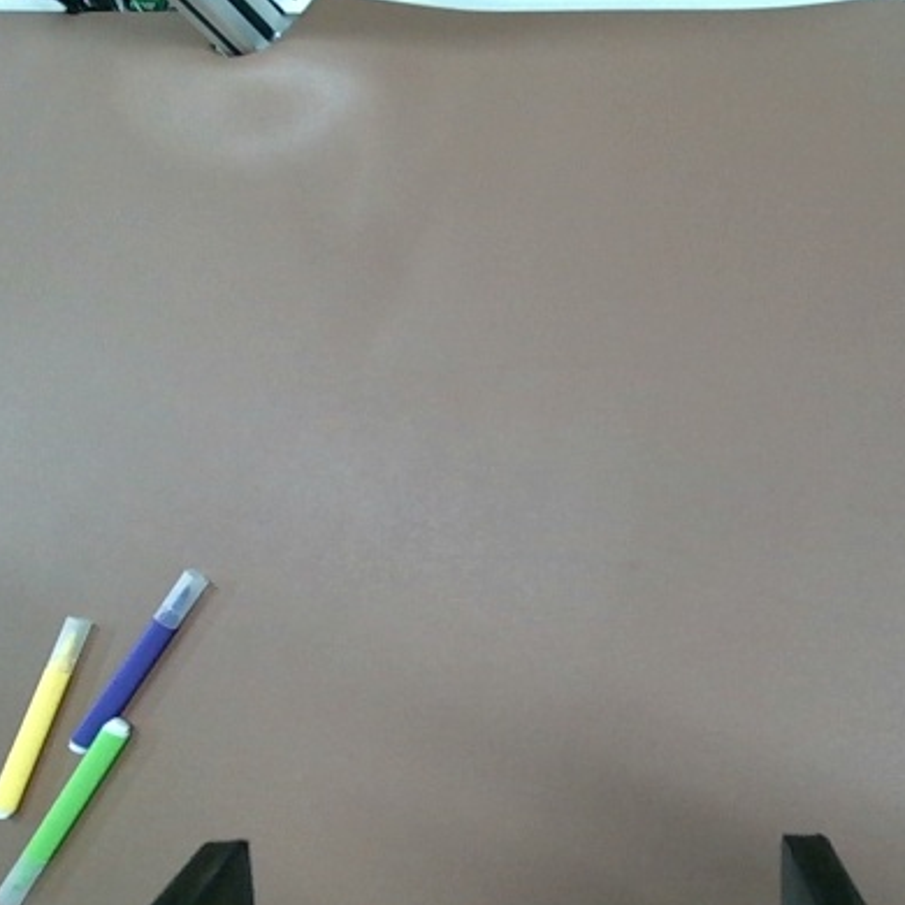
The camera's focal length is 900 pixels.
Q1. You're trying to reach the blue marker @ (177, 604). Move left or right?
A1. Left.

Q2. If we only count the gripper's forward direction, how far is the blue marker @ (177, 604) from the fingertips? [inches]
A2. 14.9 in.

